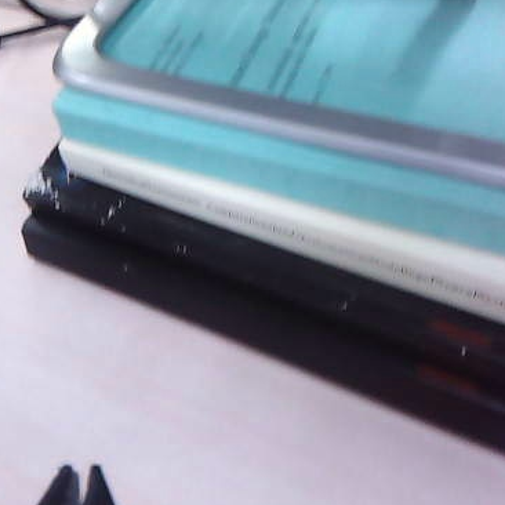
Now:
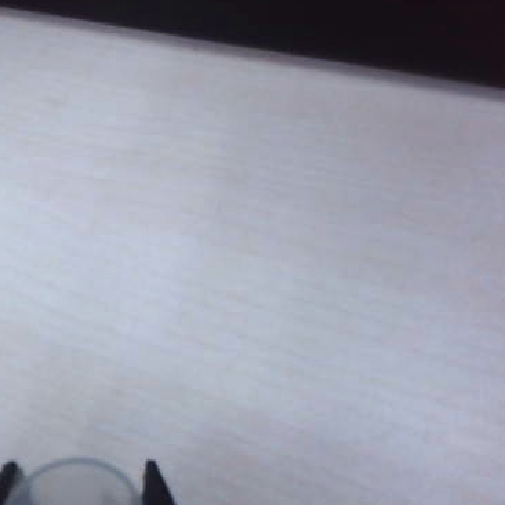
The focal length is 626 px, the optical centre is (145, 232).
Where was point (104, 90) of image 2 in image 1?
[182, 359]
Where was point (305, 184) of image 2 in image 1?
[280, 433]
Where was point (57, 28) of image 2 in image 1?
[159, 315]
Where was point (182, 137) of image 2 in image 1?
[222, 395]
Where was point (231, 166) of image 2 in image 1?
[244, 416]
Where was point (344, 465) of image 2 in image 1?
out of view
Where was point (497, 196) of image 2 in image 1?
[367, 455]
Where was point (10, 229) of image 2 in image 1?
[131, 434]
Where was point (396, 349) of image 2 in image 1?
out of view
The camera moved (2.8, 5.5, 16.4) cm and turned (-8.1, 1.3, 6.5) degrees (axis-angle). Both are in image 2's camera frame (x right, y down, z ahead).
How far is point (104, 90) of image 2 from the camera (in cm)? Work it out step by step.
In image 1: (182, 359)
Lens distortion: small
With the camera's turn undone = (182, 359) rotated by (8.1, -1.3, -6.5) degrees = (176, 265)
Parallax in y = 265 − 90 = 175 px
Pixels from centre = 265 − 232 = 33 px
Depth = (focal length × move down − pixels from centre × move ahead) ÷ parallax = (626 × 5.5 − 33 × 16.4) ÷ 175 = (3443 − 541.2) ÷ 175 = 2901.8 ÷ 175 = 16.6 cm
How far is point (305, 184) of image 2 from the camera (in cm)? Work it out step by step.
In image 1: (280, 433)
Lens distortion: small
With the camera's turn undone = (280, 433) rotated by (8.1, -1.3, -6.5) degrees = (277, 324)
Parallax in y = 324 − 184 = 140 px
Pixels from centre = 324 − 232 = 92 px
Depth = (focal length × move down − pixels from centre × move ahead) ÷ parallax = (626 × 5.5 − 92 × 16.4) ÷ 140 = (3443 − 1508.8) ÷ 140 = 1934.2 ÷ 140 = 13.8 cm
